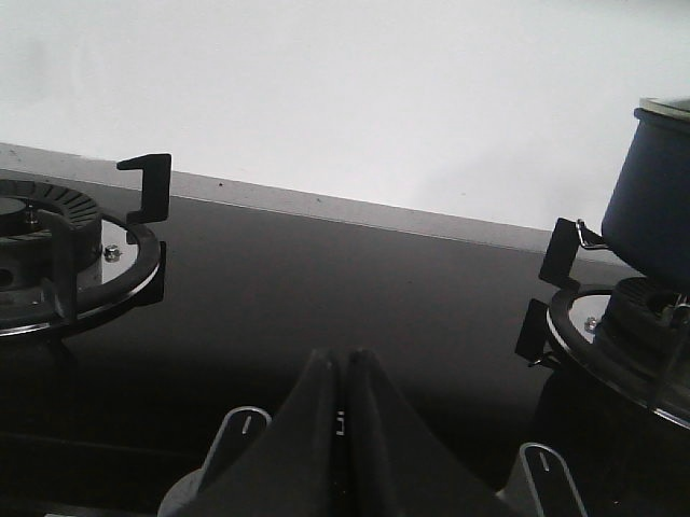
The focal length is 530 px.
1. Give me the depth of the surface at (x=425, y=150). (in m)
0.558 meters
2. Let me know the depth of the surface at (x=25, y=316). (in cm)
26.2 centimeters
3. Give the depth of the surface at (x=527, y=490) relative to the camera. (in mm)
109 millimeters
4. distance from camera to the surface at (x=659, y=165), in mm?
289 millimeters
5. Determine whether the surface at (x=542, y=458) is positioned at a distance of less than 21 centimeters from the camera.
yes
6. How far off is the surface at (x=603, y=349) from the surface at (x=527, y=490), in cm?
24.2 centimeters
